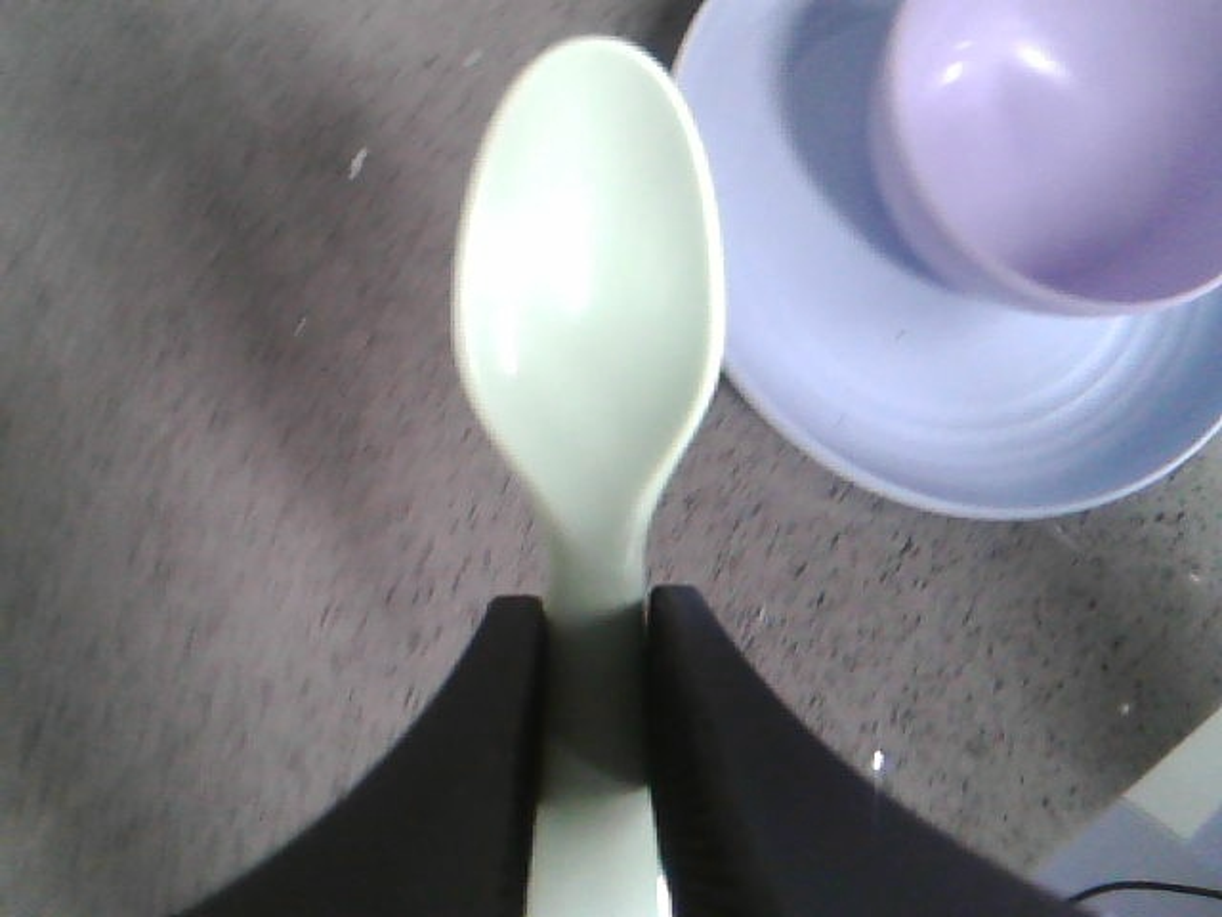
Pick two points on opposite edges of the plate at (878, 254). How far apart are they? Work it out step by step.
Real size ≈ 19.6 cm
Edges: (675, 74), (1141, 488)
Apparent size = sqrt((1141 - 675)^2 + (488 - 74)^2) = 623 px
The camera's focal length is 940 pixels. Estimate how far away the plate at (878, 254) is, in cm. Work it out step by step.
Depth = focal length * real size / apparent size = 940 * 19.6 / 623 = 29.6 cm
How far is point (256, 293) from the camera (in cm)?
30.7
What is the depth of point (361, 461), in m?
0.301
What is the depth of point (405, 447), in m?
0.303
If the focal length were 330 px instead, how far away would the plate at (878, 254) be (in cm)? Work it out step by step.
Depth = focal length * real size / apparent size = 330 * 19.6 / 623 = 10.4 cm
